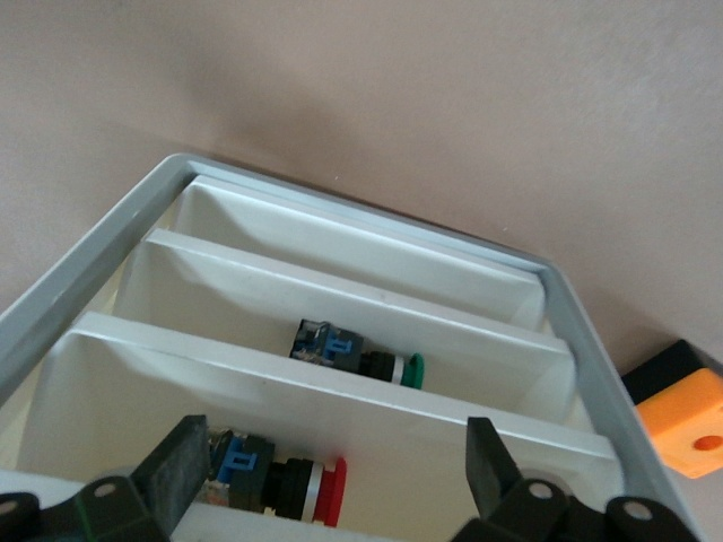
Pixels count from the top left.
<question>What's the distance from my viewpoint to the point at (260, 381)?
Options: 19 cm | 12 cm</question>
<answer>19 cm</answer>
<question>The point at (183, 40) is less than 20 cm from camera, true?
Options: No | Yes</question>
<answer>No</answer>
<question>Which one is deeper in the image, the point at (276, 422) or the point at (536, 79)?
Options: the point at (276, 422) | the point at (536, 79)</question>
<answer>the point at (536, 79)</answer>
<question>Looking at this photo, would you say the point at (194, 417) is nearer to the camera than the point at (208, 194)?
Options: No | Yes</question>
<answer>Yes</answer>
<question>Please report the distance between the lens and the point at (147, 299).
Options: 51 cm | 24 cm</question>
<answer>24 cm</answer>
<question>Estimate the distance that separates the point at (260, 381) and the point at (208, 194).
Options: 7 cm | 15 cm | 31 cm | 3 cm</question>
<answer>15 cm</answer>
<question>how far away is the point at (276, 422) from the point at (147, 299)
Options: 10 cm | 5 cm | 7 cm | 15 cm</question>
<answer>10 cm</answer>
